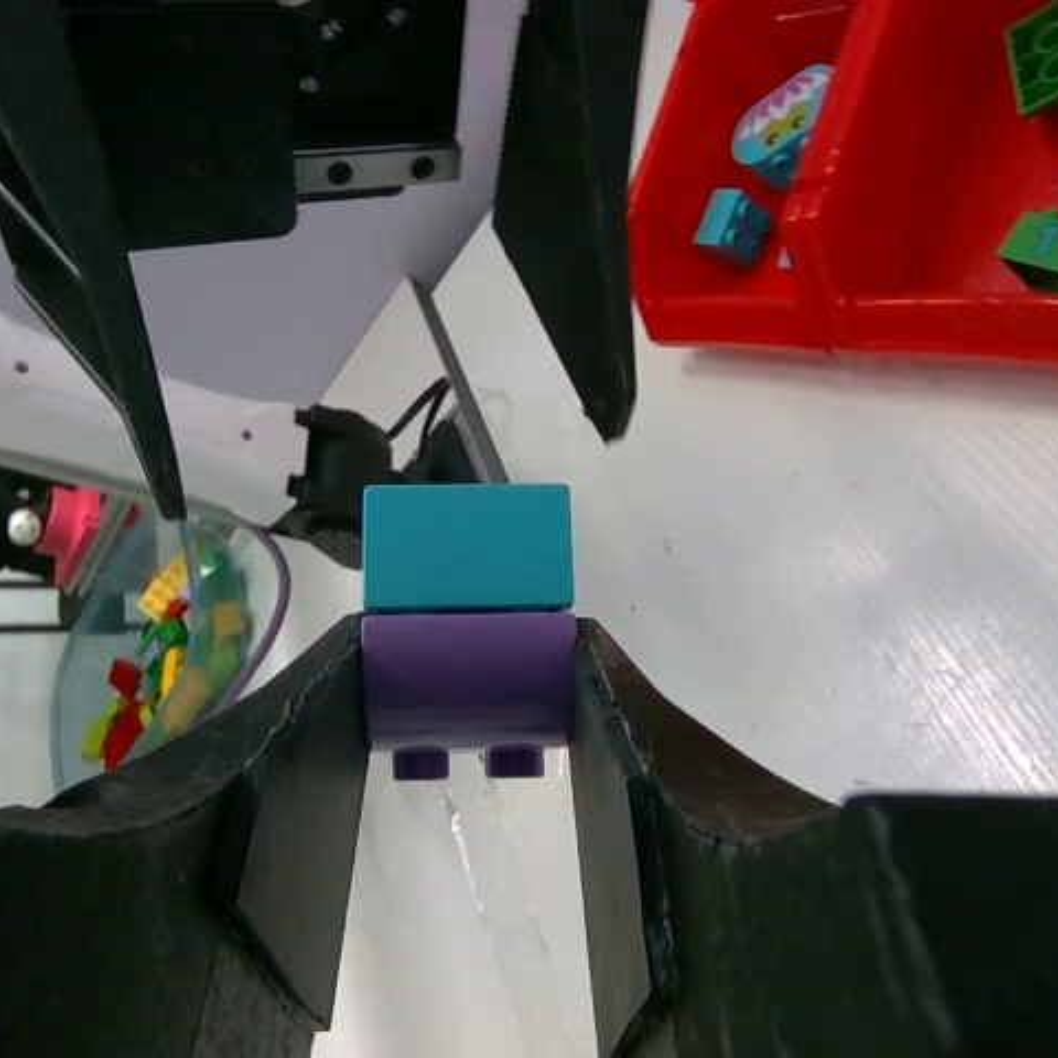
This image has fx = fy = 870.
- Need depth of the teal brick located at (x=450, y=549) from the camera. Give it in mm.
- Maybe 134 mm.
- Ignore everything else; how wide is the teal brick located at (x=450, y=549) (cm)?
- 1.9 cm
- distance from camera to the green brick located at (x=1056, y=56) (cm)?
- I'd estimate 34.8 cm.
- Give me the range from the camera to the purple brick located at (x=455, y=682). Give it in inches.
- The purple brick located at (x=455, y=682) sits about 5.1 in away.
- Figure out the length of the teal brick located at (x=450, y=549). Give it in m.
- Looks like 0.032 m.
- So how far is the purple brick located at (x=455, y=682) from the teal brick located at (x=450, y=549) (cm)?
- It comes to 2.0 cm.
